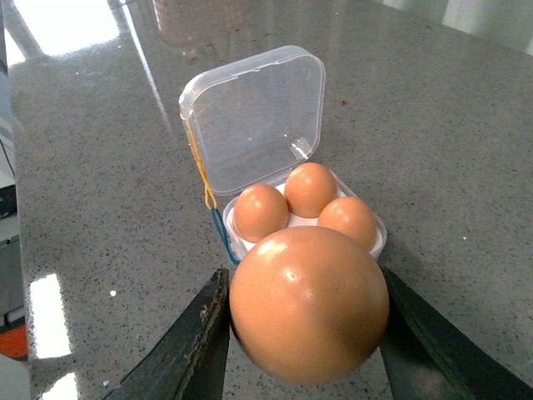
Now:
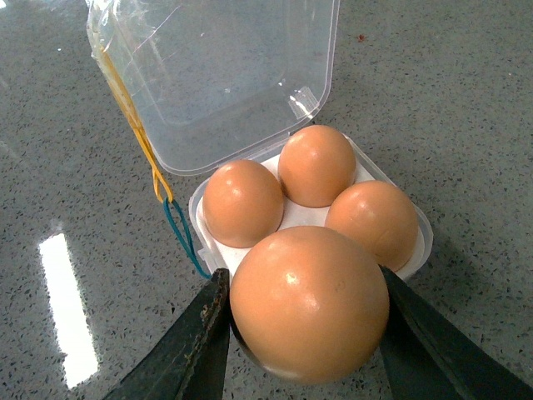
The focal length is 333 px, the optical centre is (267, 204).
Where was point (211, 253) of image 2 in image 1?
[238, 246]
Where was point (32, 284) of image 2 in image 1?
[100, 275]
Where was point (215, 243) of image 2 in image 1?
[240, 240]
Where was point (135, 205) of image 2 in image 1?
[175, 220]
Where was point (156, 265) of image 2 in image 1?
[193, 261]
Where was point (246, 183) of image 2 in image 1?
[264, 198]
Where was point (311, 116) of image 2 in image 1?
[307, 157]
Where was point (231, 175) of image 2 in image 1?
[254, 193]
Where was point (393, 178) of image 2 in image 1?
[365, 203]
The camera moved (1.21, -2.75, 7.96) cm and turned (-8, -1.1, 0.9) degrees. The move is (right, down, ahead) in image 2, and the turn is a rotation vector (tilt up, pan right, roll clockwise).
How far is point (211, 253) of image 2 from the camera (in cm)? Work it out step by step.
In image 1: (238, 246)
Lens distortion: small
Without the rotation = (238, 246) rotated by (8, 1.1, -0.9) degrees = (245, 200)
Disparity in y = 200 - 253 = -53 px
Pixels from centre = 200 - 204 = -4 px
Depth = (focal length * move down - pixels from centre * move ahead) / disparity = (333 * (-2.75) - (-4) * 7.96) / (-53) = (-915.75 - (-31.84)) / (-53) = -883.91 / (-53) = 16.7 cm
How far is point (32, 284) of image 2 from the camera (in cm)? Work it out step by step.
In image 1: (100, 275)
Lens distortion: small
Without the rotation = (100, 275) rotated by (8, 1.1, -0.9) degrees = (112, 230)
Disparity in x = 112 - 32 = 80 px
Pixels from centre = 112 - 267 = -155 px
Depth = (focal length * move right - pixels from centre * move ahead) / disparity = (333 * 1.21 - (-155) * 7.96) / 80 = (402.93 - (-1233.8)) / 80 = 1636.73 / 80 = 20.5 cm
